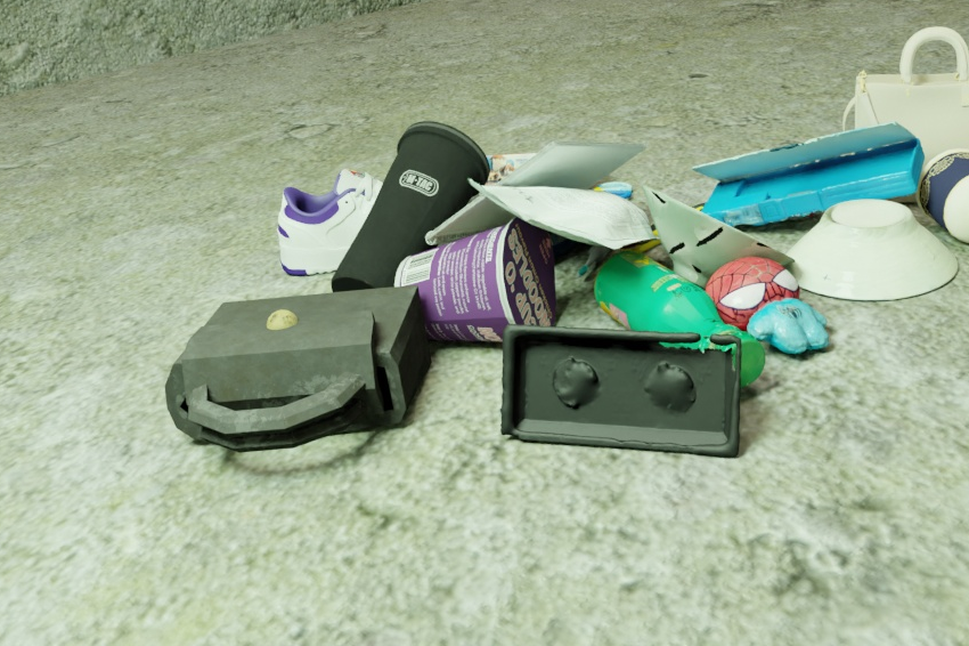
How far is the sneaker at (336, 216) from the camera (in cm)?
121.4
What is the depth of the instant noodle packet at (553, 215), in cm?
102.2
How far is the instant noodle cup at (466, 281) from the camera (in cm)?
99.9
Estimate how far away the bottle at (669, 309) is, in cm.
92.7
